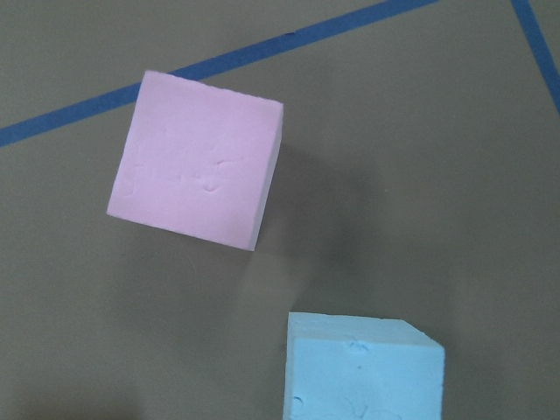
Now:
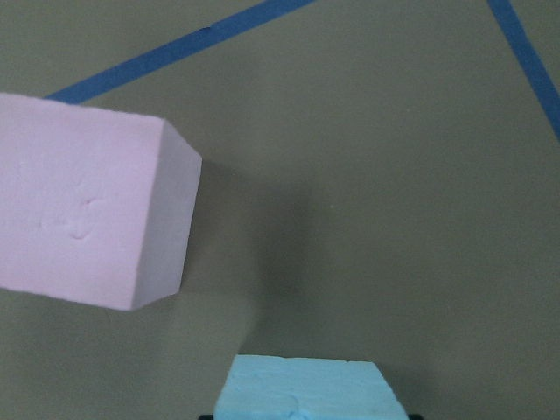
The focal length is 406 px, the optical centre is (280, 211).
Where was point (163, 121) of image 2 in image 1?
[281, 104]
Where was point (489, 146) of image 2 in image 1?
[517, 152]
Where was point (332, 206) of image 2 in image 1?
[385, 190]
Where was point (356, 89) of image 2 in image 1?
[412, 95]
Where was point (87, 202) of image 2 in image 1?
[218, 163]
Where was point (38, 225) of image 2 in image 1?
[177, 177]
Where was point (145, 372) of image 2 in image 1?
[221, 315]
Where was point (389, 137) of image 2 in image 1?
[437, 137]
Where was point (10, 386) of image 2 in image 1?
[104, 319]
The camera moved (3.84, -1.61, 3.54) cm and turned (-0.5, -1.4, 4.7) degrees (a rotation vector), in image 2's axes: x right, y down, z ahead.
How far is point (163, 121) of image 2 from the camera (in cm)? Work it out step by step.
In image 1: (281, 104)
Lens distortion: small
With the camera's turn undone = (281, 104) rotated by (0.5, 1.4, -4.7) degrees = (282, 100)
Parallax in x = 282 - 163 = 119 px
Pixels from centre = 282 - 280 = 2 px
Depth = (focal length * move right - pixels from centre * move ahead) / parallax = (406 * 3.84 - 2 * 3.54) / 119 = (1559.04 - 7.08) / 119 = 1551.96 / 119 = 13.0 cm
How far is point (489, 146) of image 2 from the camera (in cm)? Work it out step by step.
In image 1: (517, 152)
Lens distortion: small
With the camera's turn undone = (517, 152) rotated by (0.5, 1.4, -4.7) degrees = (525, 128)
Parallax in x = 525 - 489 = 36 px
Pixels from centre = 525 - 280 = 245 px
Depth = (focal length * move right - pixels from centre * move ahead) / parallax = (406 * 3.84 - 245 * 3.54) / 36 = (1559.04 - 867.3) / 36 = 691.74 / 36 = 19.2 cm
